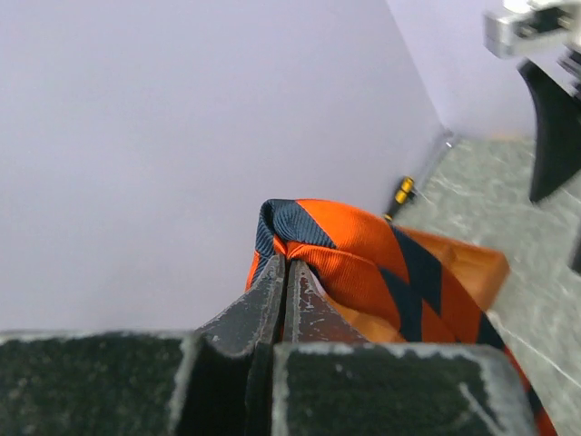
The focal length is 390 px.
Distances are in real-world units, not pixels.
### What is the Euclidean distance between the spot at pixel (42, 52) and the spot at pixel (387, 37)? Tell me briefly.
Looks like 566 mm.

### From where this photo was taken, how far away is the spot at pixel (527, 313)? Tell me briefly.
It's about 547 mm away.

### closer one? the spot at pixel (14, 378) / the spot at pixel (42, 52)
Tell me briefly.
The nearer one is the spot at pixel (14, 378).

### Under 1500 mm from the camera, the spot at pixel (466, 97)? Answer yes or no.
Yes

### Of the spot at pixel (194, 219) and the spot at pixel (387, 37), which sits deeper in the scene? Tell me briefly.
My answer is the spot at pixel (387, 37).

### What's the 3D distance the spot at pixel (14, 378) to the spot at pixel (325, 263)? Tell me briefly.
approx 105 mm

